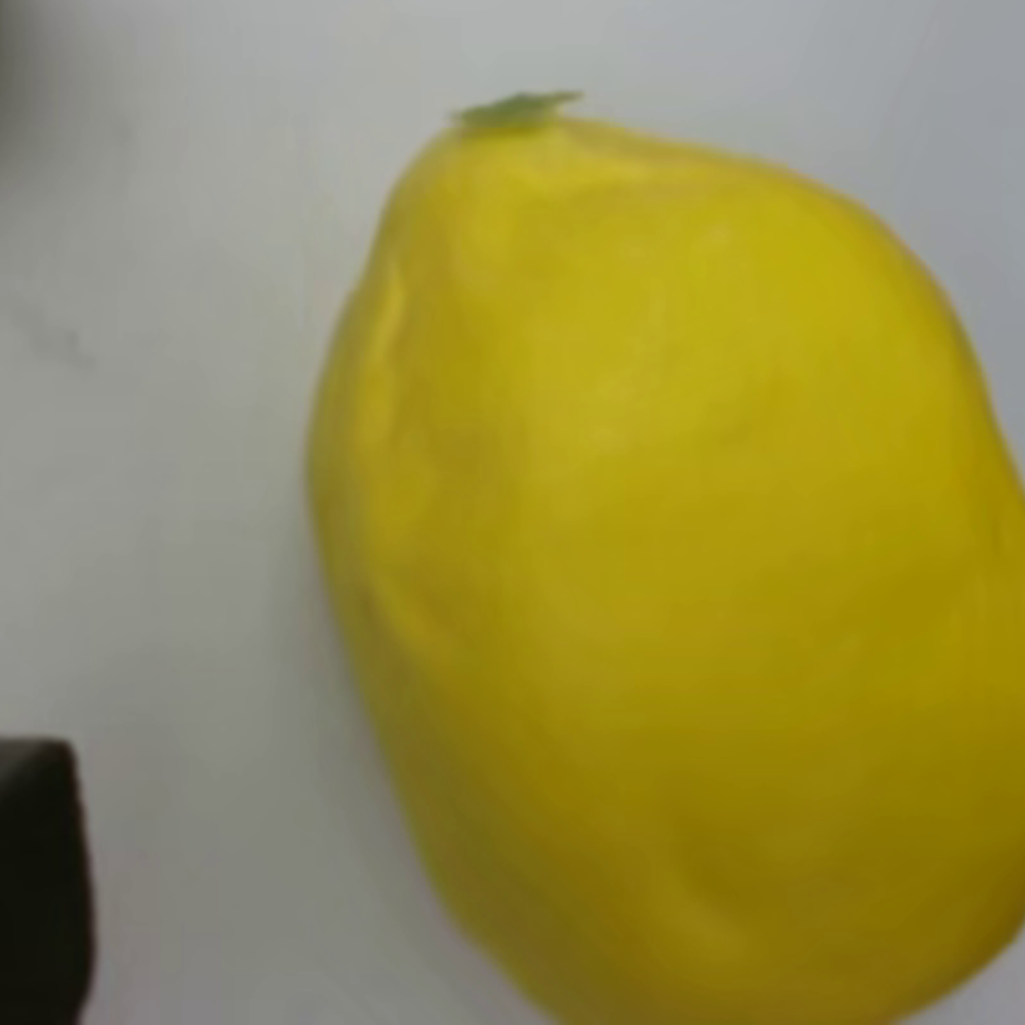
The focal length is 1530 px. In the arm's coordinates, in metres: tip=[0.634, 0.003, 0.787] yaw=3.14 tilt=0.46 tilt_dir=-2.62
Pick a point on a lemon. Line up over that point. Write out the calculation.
Lemon: at (687, 582)
Where the gripper would land: (685, 817)
Error right in the image: about -0.001 m
Error up in the image: about 0.019 m
Image right, in the arm's axes = (cos(yaw), sin(yaw)) = (cos(3.14), sin(3.14)) = (-1.000, 0.002)
Image up, in the arm's axes = (-sin(yaw), cos(yaw)) = (-0.002, -1.000)
Move = error right * image right + error up * image up = -0.001 * (-1.000, 0.002) + 0.019 * (-0.002, -1.000) = (0.001, -0.019) m
New position = tip + move = (0.634, 0.003) + (0.001, -0.019) = (0.635, -0.016) m
Length of the move = sqrt(0.001^2 + (-0.019)^2) = 0.019 m
Lined up to begin with (within 0.02 m)? 0.019 < 0.02, so yes
